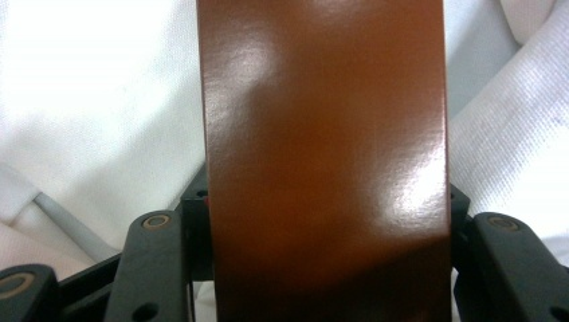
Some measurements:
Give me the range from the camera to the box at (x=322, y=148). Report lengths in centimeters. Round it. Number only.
7

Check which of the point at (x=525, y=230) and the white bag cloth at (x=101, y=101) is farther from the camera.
white bag cloth at (x=101, y=101)

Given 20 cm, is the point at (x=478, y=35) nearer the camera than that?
yes

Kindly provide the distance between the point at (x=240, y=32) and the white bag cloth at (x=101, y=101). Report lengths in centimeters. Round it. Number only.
9

